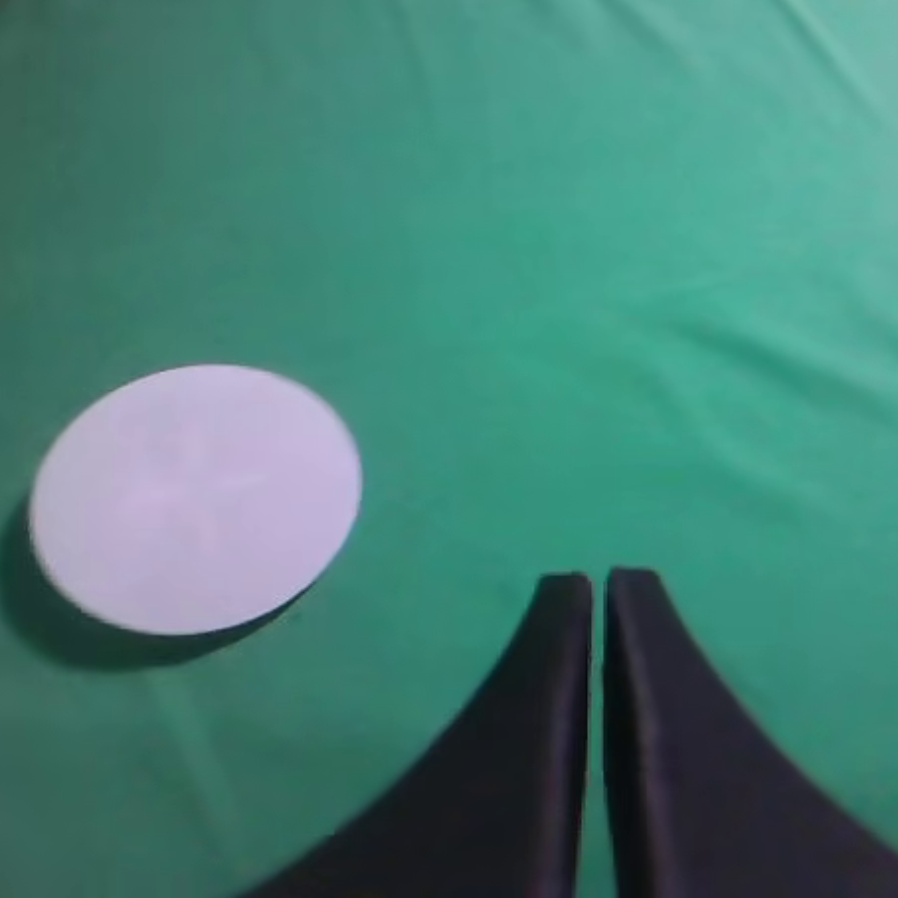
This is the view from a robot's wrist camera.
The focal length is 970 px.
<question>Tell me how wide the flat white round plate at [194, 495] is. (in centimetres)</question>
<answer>about 12.2 centimetres</answer>
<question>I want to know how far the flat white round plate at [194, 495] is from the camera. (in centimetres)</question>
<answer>about 38.0 centimetres</answer>
